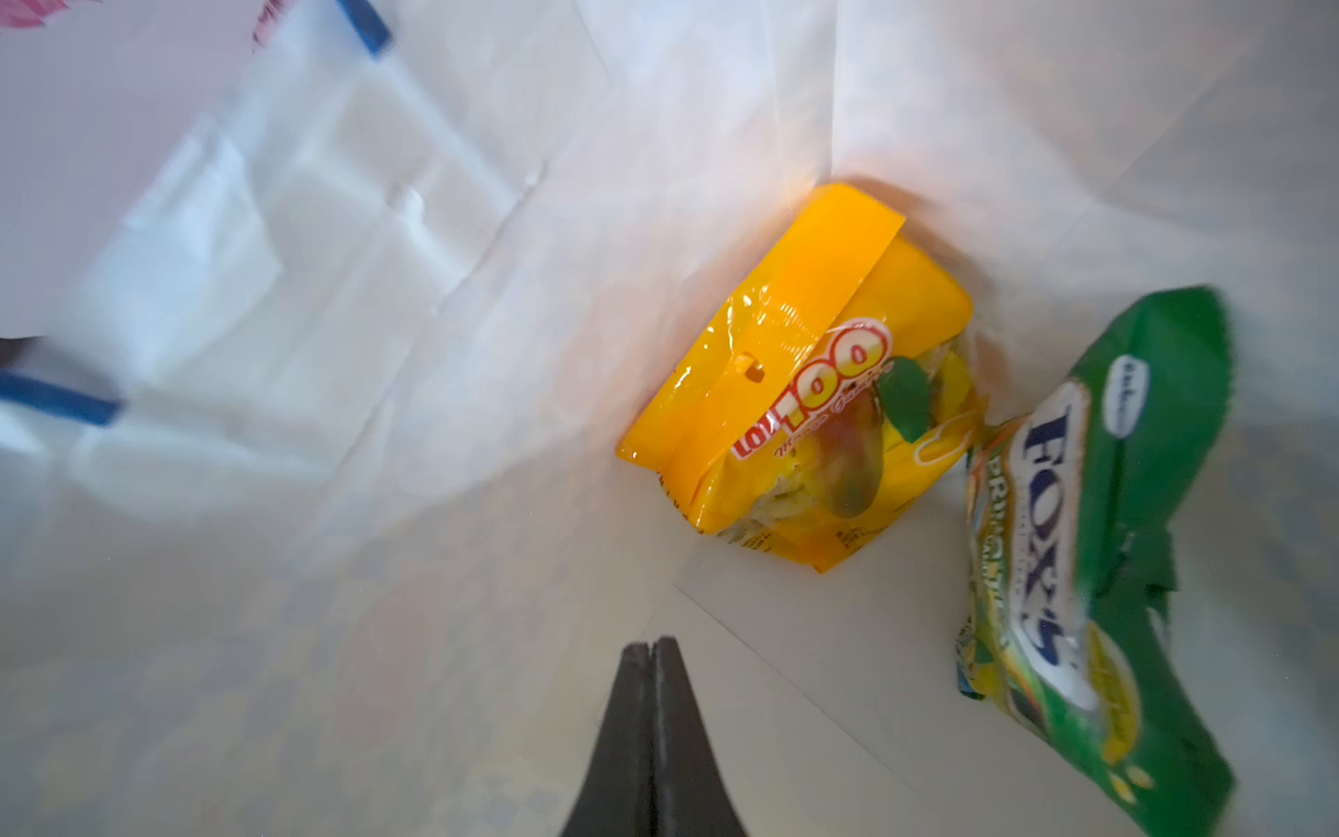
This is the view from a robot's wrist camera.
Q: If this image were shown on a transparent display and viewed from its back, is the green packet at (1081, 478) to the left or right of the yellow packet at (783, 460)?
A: Left
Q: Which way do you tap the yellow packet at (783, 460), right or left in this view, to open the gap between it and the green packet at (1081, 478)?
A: Left
